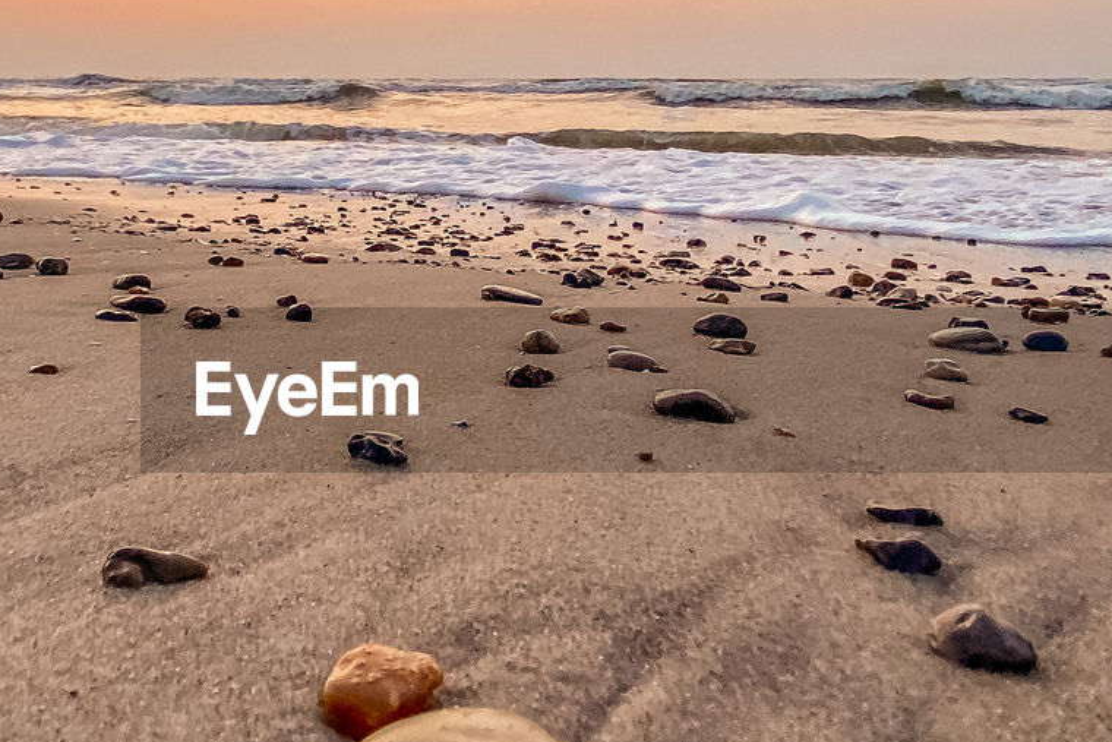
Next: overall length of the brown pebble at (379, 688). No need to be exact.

approx. 3 cm

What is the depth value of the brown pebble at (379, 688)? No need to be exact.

approx. 34 cm

